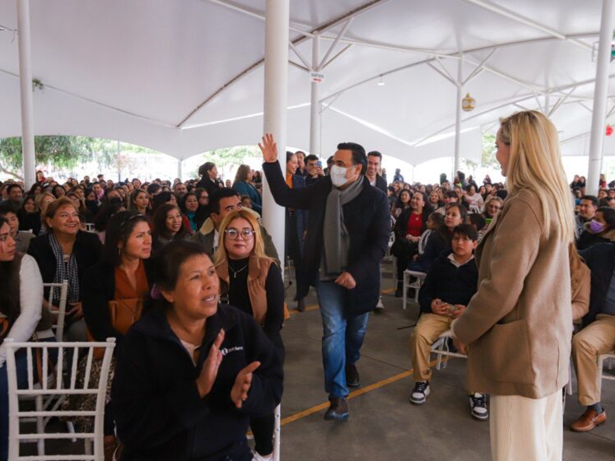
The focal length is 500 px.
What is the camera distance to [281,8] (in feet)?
14.9

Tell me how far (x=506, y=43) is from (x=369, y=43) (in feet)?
14.4

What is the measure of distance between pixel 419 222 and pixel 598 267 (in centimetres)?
336

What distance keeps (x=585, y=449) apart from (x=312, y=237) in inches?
86.0

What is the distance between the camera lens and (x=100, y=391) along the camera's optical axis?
84.7 inches

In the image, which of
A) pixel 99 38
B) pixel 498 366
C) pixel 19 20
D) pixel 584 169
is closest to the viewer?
pixel 498 366

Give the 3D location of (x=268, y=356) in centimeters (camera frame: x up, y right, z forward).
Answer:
(-51, -16, 203)

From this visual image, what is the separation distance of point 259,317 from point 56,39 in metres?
13.4

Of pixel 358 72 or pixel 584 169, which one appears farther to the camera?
pixel 584 169

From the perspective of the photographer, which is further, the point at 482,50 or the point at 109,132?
the point at 109,132

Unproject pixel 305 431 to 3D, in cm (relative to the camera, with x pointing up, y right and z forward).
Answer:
(-132, -2, 327)

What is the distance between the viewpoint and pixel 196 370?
1.83m

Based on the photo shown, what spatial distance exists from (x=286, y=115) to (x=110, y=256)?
221cm

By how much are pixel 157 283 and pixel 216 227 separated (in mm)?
2353

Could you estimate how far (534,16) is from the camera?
1209 cm

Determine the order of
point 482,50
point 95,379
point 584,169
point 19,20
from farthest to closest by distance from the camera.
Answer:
point 584,169, point 482,50, point 19,20, point 95,379

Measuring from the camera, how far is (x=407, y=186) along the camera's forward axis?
13.5m

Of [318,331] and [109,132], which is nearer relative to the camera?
[318,331]

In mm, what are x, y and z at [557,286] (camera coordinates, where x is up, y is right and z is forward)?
(-216, 974, 1929)

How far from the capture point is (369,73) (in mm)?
18526

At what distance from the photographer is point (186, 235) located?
4.74 meters

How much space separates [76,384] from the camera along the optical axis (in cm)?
298

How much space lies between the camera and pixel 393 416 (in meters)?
3.51
